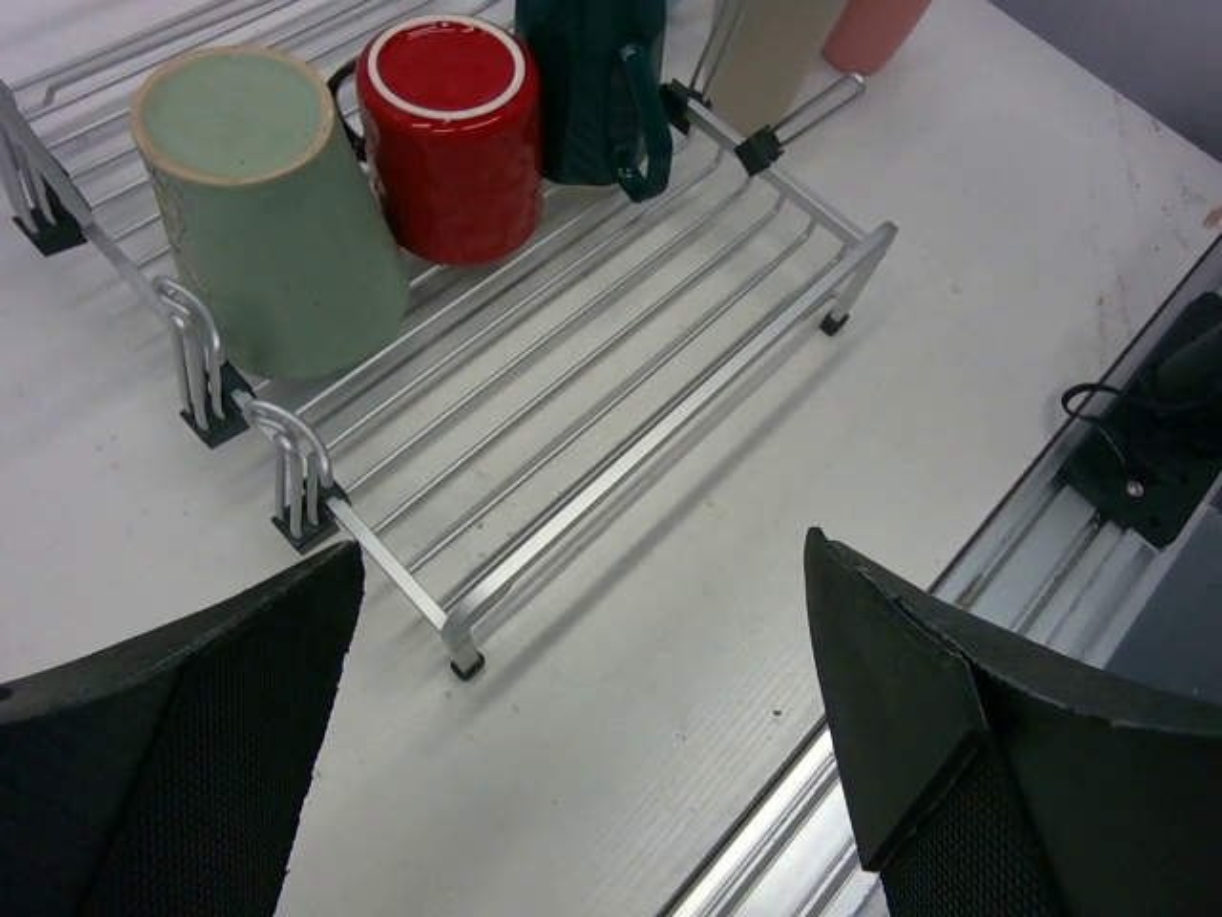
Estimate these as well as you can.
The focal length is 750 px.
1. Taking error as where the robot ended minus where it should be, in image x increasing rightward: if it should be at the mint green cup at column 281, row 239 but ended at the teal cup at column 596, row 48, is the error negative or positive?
positive
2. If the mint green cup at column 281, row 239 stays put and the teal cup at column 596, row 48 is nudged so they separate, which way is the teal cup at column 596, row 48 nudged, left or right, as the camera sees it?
right
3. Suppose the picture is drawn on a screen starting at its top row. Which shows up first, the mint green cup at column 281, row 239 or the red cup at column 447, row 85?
the red cup
